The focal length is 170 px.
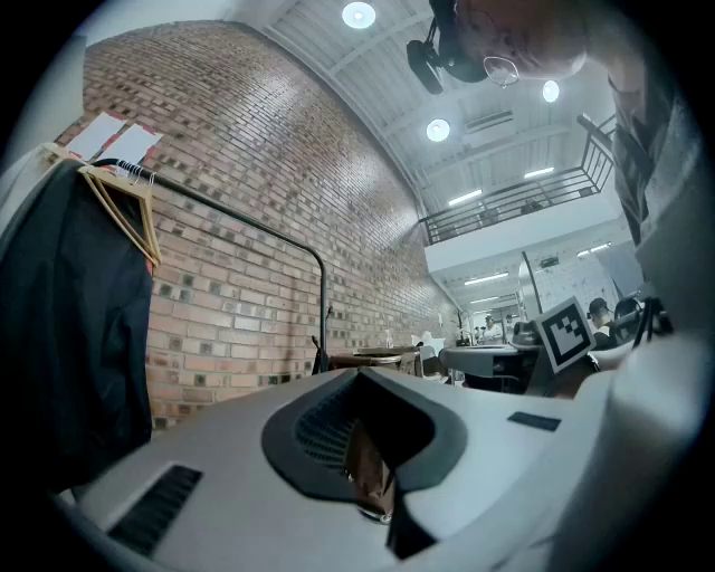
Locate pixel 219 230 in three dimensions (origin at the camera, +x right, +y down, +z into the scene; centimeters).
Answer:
(-63.1, -24.8, 61.8)

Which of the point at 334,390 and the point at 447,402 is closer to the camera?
the point at 447,402

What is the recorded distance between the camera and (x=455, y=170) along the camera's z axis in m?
4.228

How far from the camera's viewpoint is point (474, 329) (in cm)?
534.1

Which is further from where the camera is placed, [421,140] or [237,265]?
[421,140]

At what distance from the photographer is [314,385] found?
0.084 metres

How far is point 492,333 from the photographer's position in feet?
16.478

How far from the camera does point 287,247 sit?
91.7cm

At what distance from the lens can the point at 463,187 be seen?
4546 millimetres

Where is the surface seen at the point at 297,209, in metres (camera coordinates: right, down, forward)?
(-0.404, -0.504, 1.027)

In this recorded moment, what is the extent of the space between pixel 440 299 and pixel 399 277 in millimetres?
2986

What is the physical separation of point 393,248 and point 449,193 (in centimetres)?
443.2

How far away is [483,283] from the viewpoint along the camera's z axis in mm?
4546

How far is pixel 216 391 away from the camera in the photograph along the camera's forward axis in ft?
1.561

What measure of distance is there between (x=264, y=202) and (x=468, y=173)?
6039 millimetres

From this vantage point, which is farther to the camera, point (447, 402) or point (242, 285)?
point (242, 285)

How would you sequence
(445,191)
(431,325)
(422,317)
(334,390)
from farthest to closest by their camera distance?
(445,191)
(431,325)
(422,317)
(334,390)

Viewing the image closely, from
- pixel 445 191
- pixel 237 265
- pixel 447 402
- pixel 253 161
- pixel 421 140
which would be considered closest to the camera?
pixel 447 402

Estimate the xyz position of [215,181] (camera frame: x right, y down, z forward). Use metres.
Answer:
(-0.709, -0.514, 0.603)

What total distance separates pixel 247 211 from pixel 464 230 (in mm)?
4751

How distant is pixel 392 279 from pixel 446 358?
1.827 m

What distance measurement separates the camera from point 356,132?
2357 mm

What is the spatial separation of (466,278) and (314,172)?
4.944 m
